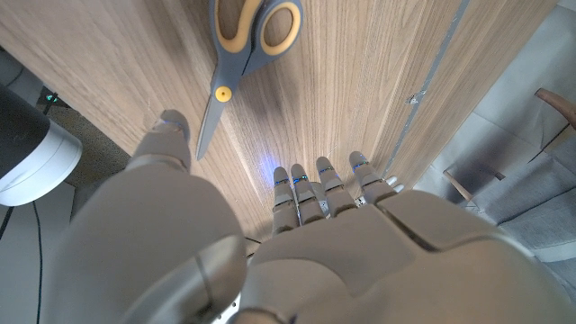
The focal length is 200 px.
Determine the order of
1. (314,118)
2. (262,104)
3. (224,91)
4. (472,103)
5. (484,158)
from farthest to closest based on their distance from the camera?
(484,158)
(472,103)
(314,118)
(262,104)
(224,91)

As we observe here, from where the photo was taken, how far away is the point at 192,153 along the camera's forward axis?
0.265m

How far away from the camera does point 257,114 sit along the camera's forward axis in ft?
0.865

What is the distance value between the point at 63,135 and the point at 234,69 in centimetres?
41.9

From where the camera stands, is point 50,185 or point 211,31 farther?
point 50,185

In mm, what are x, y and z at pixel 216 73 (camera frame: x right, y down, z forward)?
(-68, -86, 197)

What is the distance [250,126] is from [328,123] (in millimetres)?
137

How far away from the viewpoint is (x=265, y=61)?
20.6 centimetres

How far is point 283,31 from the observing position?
0.202 metres

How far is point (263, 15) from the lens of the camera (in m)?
0.177

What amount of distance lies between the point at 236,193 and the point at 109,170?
1.160 meters

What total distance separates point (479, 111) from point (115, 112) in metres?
0.811

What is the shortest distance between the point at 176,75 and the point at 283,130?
0.154m

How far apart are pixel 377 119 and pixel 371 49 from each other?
0.153 m

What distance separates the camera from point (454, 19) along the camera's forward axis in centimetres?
28.9

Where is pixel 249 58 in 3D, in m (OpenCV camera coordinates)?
(-0.035, -0.099, 0.197)

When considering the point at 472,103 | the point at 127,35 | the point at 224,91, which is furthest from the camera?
the point at 472,103

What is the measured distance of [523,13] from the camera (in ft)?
1.131

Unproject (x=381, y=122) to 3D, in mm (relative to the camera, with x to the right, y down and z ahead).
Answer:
(195, -85, 406)

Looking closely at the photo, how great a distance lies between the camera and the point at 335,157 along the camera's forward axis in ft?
1.409

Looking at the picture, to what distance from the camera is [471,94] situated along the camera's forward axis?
0.491 m

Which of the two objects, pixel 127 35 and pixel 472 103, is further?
pixel 472 103
